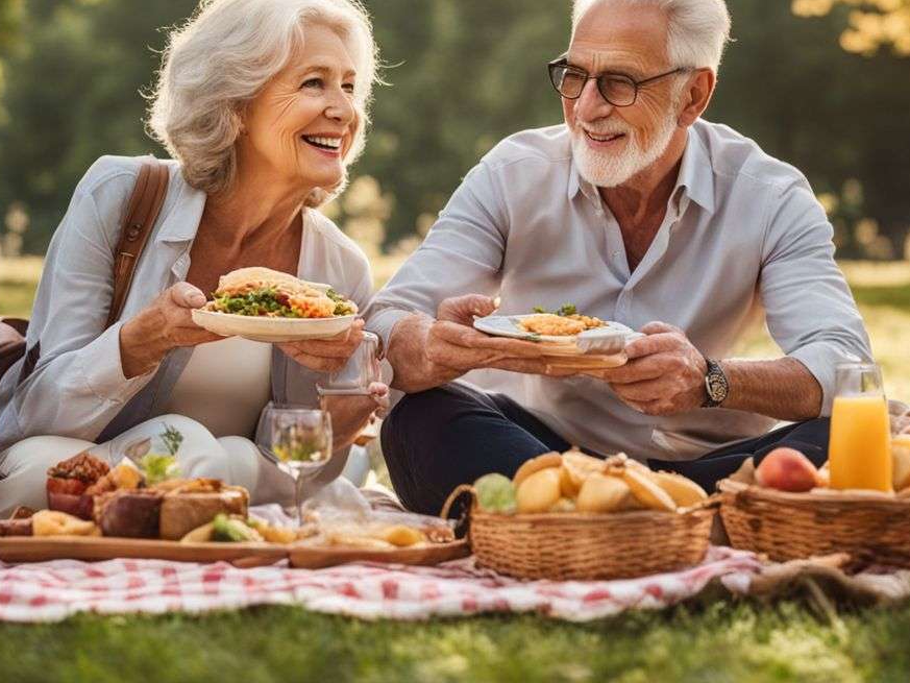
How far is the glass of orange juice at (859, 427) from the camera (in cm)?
430.5
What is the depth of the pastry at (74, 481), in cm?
471.5
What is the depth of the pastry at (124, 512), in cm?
445.7
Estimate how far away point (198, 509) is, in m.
4.477
